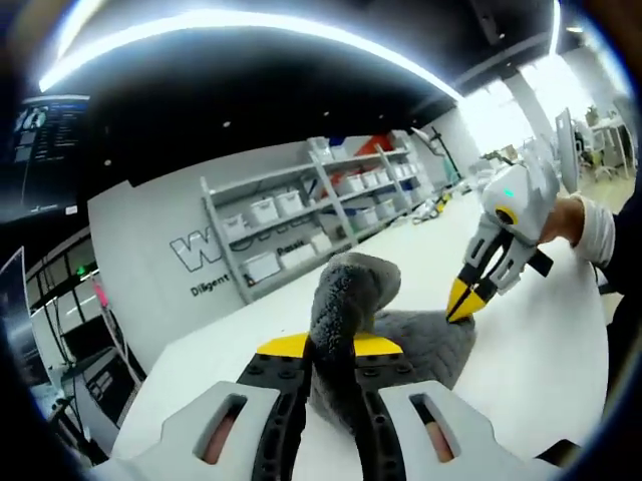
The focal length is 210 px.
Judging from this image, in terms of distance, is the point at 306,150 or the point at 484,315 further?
the point at 306,150

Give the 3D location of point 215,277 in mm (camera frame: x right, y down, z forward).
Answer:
(-1364, 462, 2377)

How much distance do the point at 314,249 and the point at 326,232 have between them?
1.482 feet

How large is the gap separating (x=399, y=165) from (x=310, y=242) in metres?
2.533

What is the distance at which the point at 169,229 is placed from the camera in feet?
7.074

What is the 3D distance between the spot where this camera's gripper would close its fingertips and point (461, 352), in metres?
0.160

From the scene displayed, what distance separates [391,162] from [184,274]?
445.5 centimetres

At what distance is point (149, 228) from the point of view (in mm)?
1994

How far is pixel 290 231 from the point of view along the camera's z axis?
3.034m

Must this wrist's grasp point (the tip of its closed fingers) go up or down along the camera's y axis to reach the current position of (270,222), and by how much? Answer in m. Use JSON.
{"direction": "up", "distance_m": 0.231}

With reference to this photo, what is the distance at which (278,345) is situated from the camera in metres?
0.094

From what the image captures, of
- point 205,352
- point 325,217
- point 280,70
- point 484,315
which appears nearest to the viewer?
point 484,315

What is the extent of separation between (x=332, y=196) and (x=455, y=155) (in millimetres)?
4473

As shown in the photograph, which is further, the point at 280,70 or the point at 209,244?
the point at 209,244

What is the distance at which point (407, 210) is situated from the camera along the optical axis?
352.9cm

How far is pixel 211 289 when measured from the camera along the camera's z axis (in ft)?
7.585

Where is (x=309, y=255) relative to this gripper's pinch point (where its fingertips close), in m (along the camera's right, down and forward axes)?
(-0.195, 0.143, 2.605)

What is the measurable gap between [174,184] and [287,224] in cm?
176.0

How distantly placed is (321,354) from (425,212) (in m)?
1.168

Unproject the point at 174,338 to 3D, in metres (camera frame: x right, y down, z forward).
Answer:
(-1.800, 1.174, 1.869)

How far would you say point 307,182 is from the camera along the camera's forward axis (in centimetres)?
334.5

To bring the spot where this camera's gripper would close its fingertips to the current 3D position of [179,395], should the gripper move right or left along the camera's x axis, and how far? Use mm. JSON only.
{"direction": "left", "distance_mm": 302}

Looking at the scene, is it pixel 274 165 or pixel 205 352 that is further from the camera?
pixel 274 165

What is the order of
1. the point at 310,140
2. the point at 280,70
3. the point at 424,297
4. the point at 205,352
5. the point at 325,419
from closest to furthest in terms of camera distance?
the point at 325,419 → the point at 424,297 → the point at 205,352 → the point at 280,70 → the point at 310,140

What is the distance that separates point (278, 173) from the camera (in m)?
2.465

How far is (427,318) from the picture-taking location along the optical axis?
23.3 cm

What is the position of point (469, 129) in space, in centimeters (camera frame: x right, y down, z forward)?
(389.2, -295.7, 415.5)
